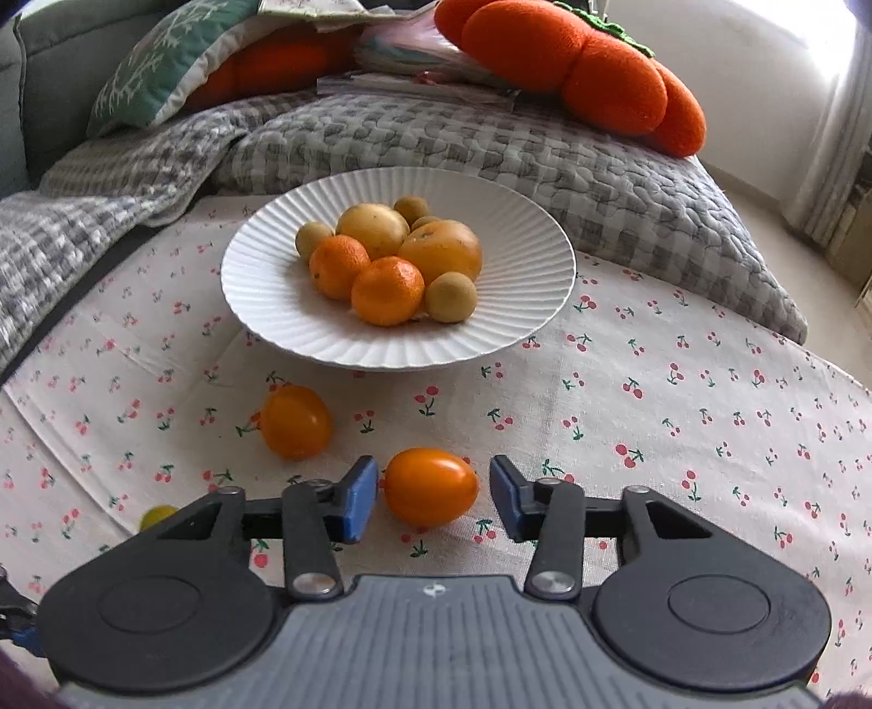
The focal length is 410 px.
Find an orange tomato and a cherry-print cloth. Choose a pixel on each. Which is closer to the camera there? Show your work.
Orange tomato: pixel (431, 486), depth ≈ 15.1 cm
Cherry-print cloth: pixel (131, 412), depth ≈ 19.0 cm
Comparison: 15.1 < 19.0
Closer: orange tomato
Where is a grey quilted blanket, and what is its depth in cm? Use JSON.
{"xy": [643, 210], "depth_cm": 27.7}
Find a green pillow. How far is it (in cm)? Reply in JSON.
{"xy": [146, 82], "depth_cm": 30.5}
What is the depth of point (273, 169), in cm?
33.6
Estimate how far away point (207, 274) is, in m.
0.274
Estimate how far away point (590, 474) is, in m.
0.181
